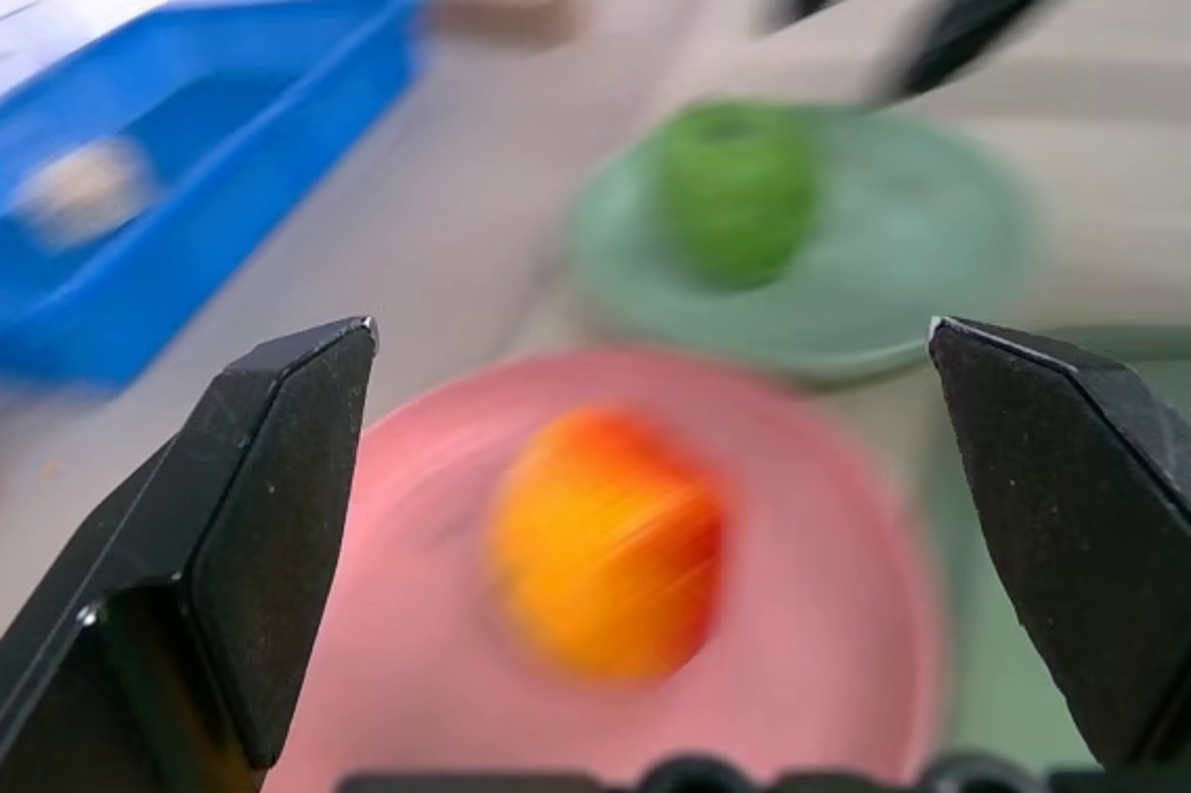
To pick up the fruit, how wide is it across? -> Around 2.5 inches.
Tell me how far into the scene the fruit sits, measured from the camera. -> Around 7.9 inches.
